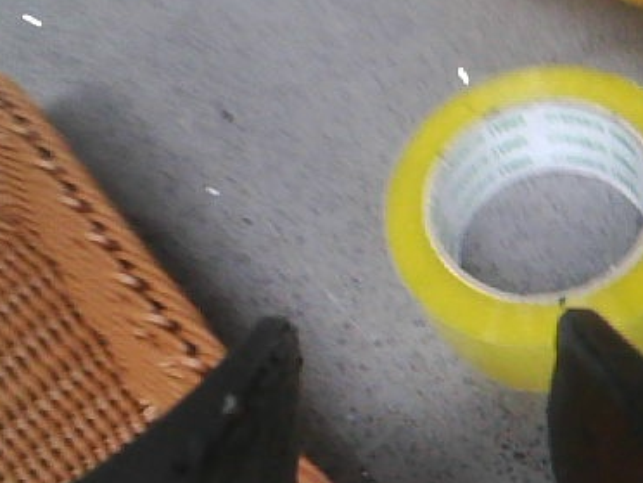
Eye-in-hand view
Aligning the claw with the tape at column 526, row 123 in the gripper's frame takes 4 cm to the right and 2 cm down.
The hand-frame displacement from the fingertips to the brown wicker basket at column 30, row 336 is 15 cm to the left, 11 cm down and 20 cm forward.
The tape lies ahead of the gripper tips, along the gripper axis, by 21 cm.
